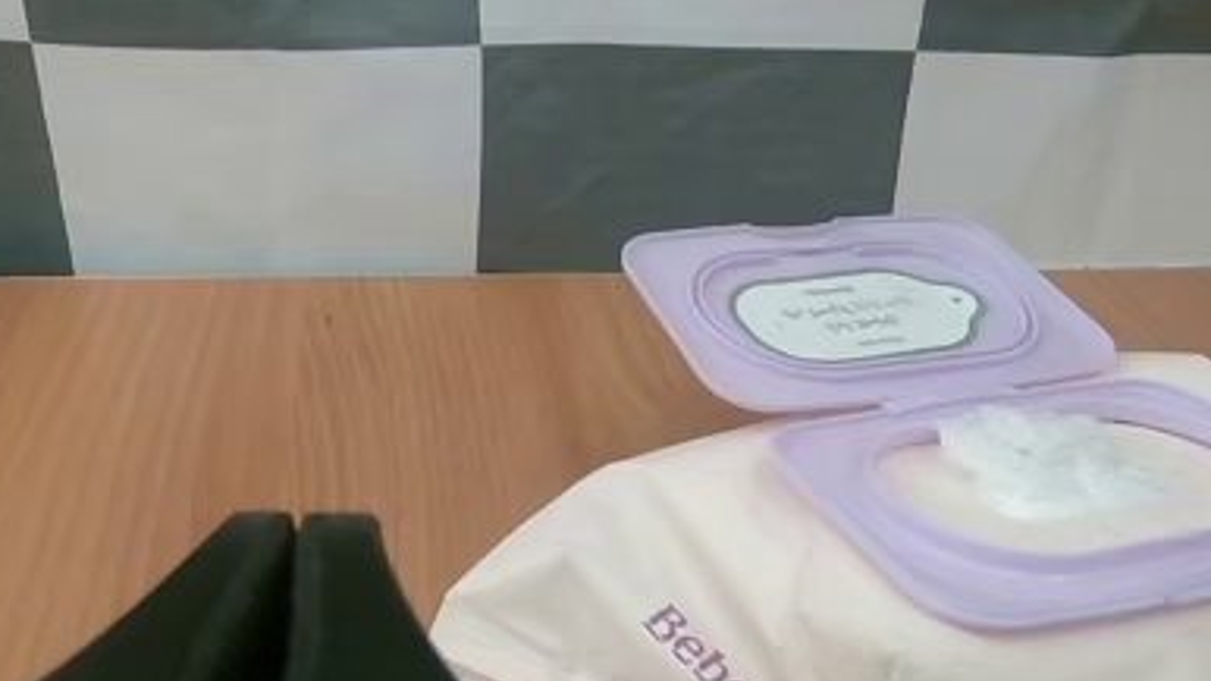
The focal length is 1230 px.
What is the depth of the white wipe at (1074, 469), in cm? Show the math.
Real size ≈ 4.1 cm
Opposite edges: (949, 459), (1155, 477)
Size in pixels = √((1155 − 949)² + (477 − 459)²) = 207 px
Distance = focal length × real size ÷ size in pixels = 1230 × 4.1 ÷ 207 = 24.4 cm
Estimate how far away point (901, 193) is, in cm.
45.3
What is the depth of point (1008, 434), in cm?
24.4
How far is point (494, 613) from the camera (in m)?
0.251
